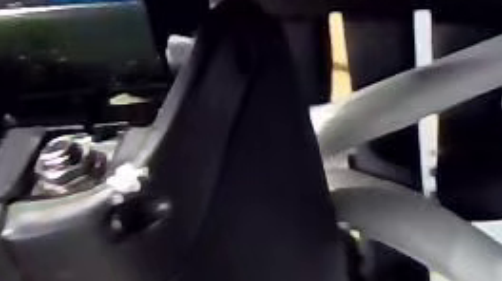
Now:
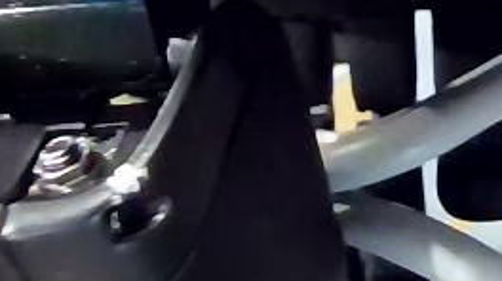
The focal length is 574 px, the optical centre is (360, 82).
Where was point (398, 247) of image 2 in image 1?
moved
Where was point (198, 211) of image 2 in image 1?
on the gripper
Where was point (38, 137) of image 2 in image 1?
on the gripper
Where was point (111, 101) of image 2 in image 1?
on the gripper
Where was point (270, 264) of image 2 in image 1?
on the gripper
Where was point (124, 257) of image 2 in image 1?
on the gripper
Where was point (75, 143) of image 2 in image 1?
on the gripper
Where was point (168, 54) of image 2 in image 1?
on the gripper
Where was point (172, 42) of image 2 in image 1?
on the gripper
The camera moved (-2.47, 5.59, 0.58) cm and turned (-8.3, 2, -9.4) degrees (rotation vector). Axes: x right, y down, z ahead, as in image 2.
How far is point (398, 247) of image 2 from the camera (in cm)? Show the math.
Same point in image 1: it moved, so can't triangulate
Estimated depth ≈ 10.1 cm
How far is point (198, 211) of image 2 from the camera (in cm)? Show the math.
Same point in image 1: it moves with the camera, so can't triangulate
Estimated depth ≈ 5.3 cm
